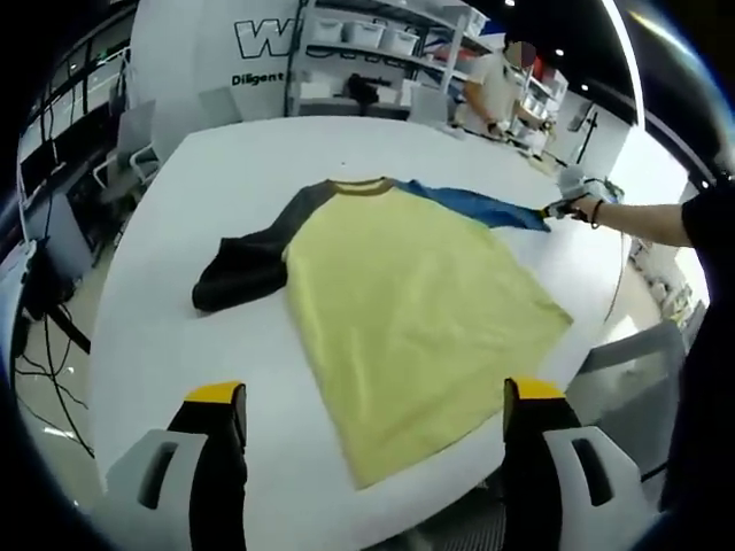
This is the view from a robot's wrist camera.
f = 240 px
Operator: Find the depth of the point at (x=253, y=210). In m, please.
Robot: 0.344
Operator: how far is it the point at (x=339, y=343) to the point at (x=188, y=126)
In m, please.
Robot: 1.996
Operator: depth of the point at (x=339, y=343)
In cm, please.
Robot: 22.2
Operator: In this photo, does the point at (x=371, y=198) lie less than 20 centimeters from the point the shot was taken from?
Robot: No.
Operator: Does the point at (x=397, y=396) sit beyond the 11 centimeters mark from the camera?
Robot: Yes.
